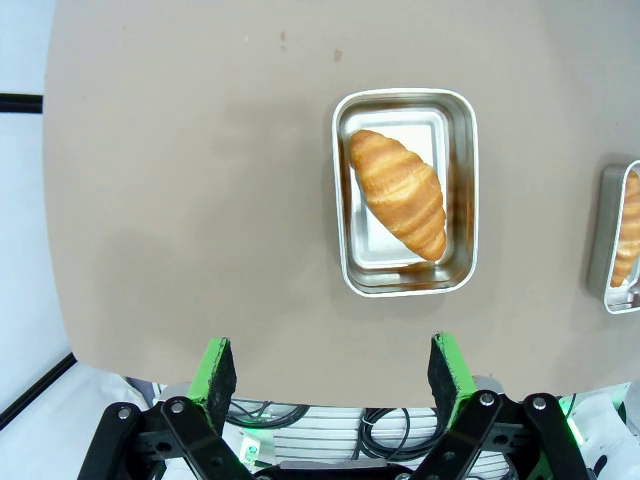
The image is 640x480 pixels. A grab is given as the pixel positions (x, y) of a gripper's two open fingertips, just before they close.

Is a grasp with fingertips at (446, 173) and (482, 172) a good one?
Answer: Yes

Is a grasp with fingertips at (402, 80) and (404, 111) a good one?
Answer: Yes

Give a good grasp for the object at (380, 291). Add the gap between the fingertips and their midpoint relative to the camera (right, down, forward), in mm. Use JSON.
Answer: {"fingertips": [[448, 187], [480, 186]], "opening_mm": 35, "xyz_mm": [147, -59, 346]}

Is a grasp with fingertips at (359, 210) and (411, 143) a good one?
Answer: Yes

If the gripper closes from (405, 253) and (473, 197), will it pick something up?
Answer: No

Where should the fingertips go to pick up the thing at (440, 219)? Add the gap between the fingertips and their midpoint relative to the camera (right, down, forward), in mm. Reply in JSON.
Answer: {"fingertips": [[369, 224], [436, 160]], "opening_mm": 90, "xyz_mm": [79, -51, 338]}

